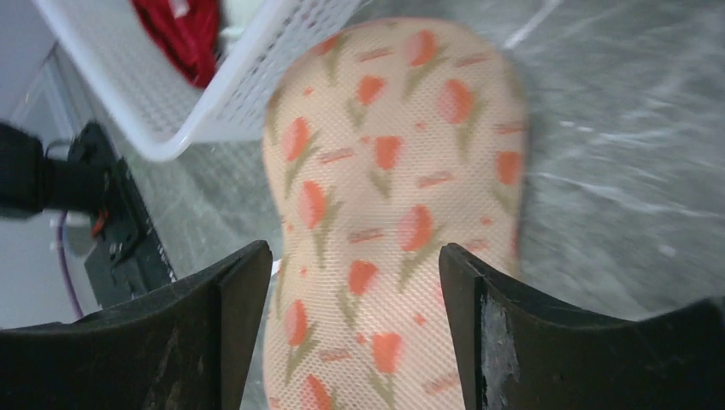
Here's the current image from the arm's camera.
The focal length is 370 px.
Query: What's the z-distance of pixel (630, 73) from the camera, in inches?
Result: Maybe 8.9 in.
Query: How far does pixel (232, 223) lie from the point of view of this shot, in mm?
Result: Depth: 362 mm.
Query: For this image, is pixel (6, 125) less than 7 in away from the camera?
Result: no
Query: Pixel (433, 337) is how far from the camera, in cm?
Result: The camera is 21.7 cm from pixel (433, 337).
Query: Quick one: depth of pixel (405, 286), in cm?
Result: Somewhere near 22.7 cm.
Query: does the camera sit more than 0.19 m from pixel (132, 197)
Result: yes
